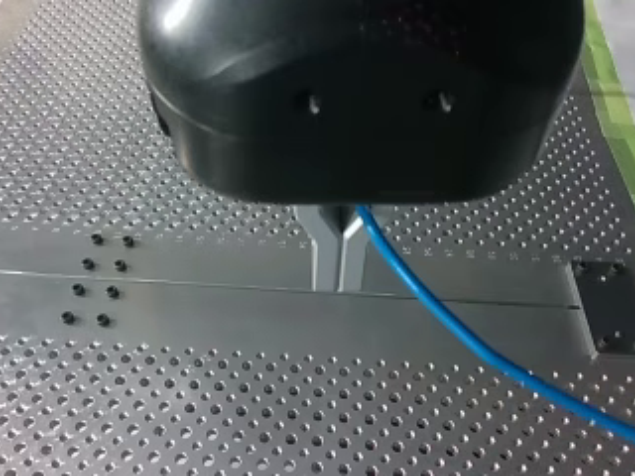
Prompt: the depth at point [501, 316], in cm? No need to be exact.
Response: 53 cm

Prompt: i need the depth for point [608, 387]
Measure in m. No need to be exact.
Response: 0.49 m

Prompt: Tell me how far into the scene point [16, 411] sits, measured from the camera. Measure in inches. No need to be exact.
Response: 18 in

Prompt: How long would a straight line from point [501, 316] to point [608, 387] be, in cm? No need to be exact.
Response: 10 cm

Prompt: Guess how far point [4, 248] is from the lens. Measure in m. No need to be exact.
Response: 0.56 m

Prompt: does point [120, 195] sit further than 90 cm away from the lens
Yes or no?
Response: no

